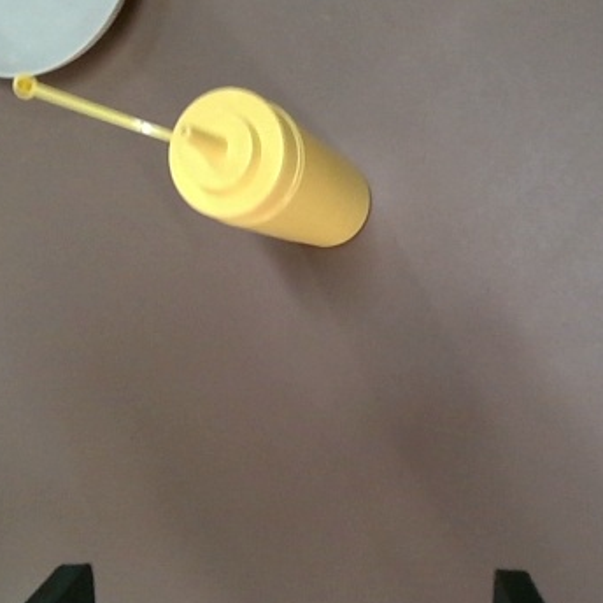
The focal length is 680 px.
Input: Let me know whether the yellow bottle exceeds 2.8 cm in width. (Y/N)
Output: Y
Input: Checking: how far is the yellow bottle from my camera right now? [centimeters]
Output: 31.4 cm
